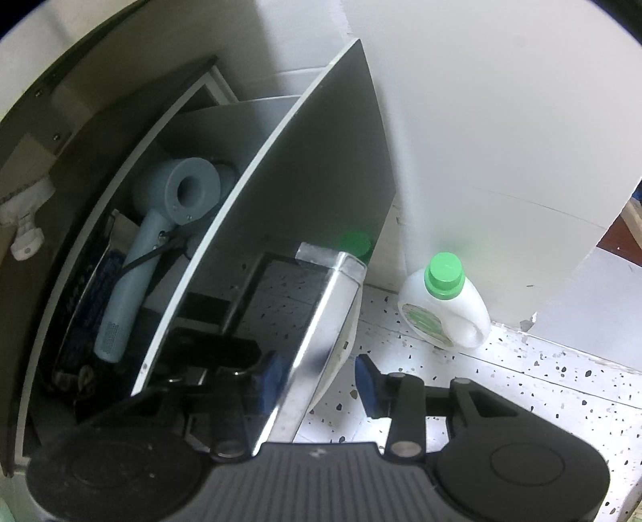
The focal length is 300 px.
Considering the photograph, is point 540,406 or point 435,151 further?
point 540,406

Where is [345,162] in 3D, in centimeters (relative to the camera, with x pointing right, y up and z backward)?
(1.6, 8.1, -17.6)

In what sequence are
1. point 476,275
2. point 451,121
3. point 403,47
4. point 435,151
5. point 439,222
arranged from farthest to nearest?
point 476,275
point 439,222
point 435,151
point 451,121
point 403,47

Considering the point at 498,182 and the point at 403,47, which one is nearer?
the point at 403,47

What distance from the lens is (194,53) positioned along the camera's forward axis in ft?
0.727

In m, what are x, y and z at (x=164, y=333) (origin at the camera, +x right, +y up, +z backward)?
(-0.051, -0.013, -0.088)

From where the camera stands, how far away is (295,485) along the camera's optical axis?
4.8cm

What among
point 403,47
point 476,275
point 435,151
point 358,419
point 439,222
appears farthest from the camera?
point 358,419

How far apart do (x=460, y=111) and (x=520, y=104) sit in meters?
0.053

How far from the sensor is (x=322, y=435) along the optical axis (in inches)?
22.77

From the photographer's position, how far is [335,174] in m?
0.167

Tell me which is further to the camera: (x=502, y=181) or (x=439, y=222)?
(x=439, y=222)

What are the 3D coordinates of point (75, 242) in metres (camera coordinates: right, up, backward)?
(-0.214, 0.043, -0.195)

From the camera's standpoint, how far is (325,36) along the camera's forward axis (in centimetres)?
17.6

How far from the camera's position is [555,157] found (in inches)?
6.89

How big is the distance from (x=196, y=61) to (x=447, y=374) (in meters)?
0.641

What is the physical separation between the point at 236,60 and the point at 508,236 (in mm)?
359

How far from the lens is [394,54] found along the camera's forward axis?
6.74 inches

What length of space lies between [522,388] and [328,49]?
2.040 feet

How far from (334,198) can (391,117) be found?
13.8cm

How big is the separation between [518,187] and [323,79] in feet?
0.699

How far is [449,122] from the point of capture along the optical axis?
211 mm

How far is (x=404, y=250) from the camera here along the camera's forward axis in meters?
0.455
